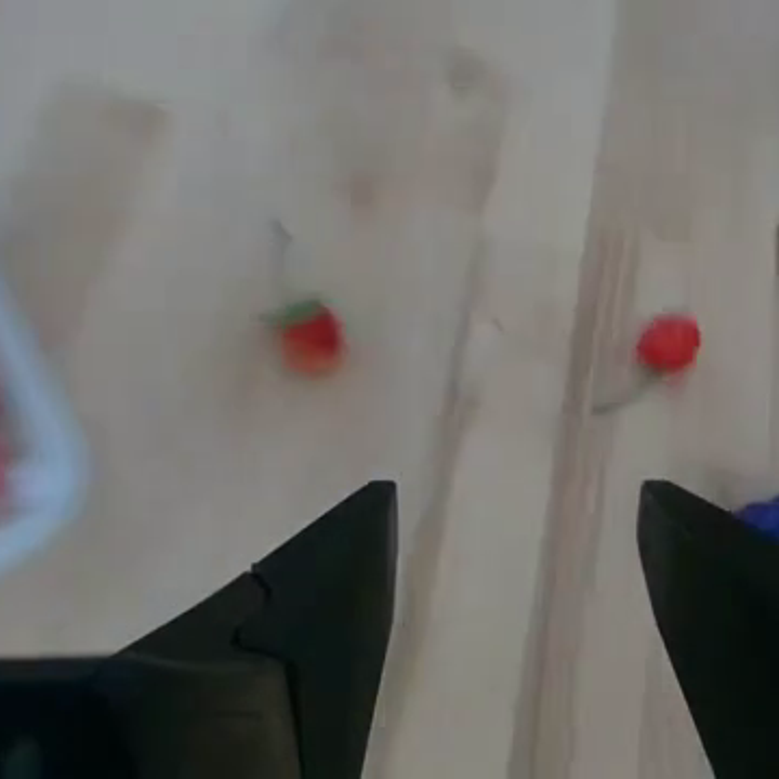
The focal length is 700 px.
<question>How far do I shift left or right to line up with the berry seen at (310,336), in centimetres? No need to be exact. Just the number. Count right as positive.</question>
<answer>-7</answer>
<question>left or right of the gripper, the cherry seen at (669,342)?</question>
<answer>right</answer>
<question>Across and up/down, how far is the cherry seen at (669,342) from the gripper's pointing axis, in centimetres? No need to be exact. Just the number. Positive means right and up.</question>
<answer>7, -2</answer>
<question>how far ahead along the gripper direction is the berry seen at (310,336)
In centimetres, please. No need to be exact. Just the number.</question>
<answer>16</answer>
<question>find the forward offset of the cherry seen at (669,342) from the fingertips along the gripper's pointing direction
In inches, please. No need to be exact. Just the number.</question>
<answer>7</answer>
